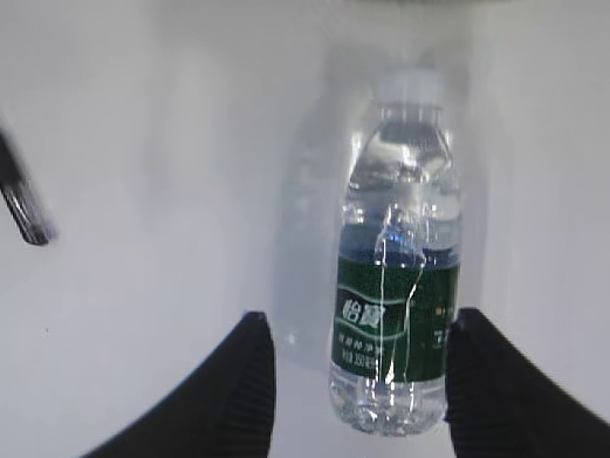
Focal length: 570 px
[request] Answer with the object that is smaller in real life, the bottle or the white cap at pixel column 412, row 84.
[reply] The white cap
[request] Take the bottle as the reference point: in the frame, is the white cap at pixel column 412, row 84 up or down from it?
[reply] Up
